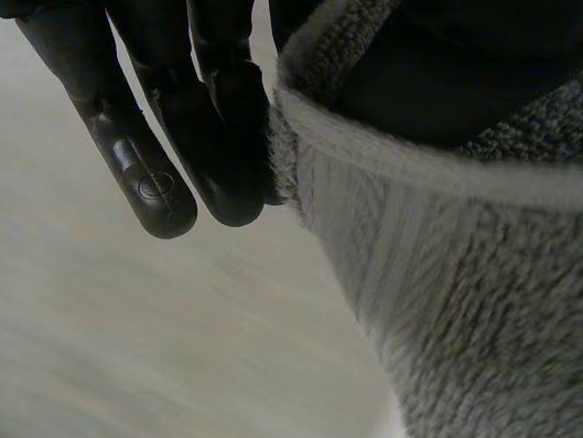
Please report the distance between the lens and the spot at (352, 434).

54.2 centimeters

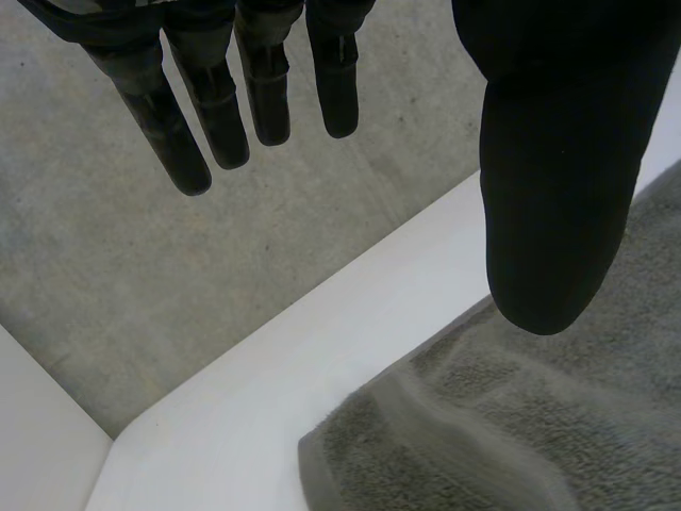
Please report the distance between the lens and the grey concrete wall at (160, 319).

63.3 centimeters

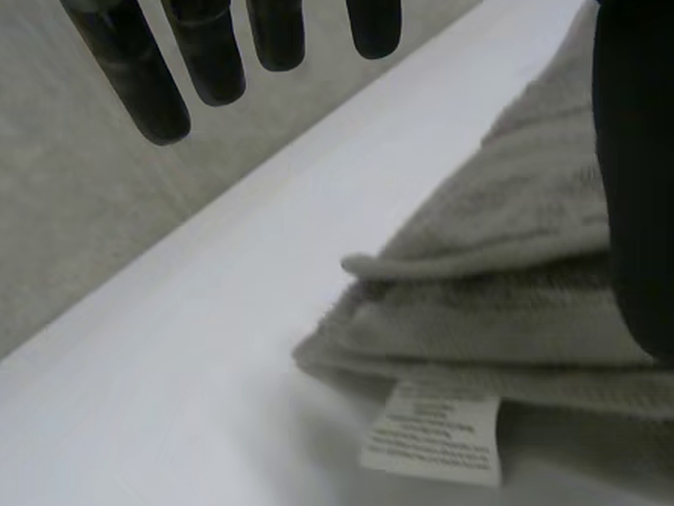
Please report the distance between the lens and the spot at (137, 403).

36.5 centimeters

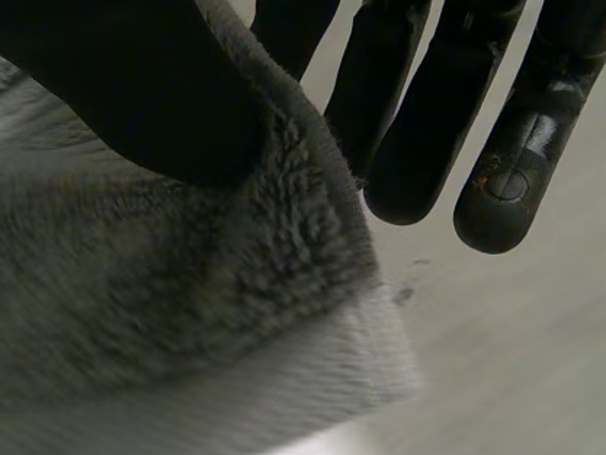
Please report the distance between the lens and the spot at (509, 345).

54.2 centimeters

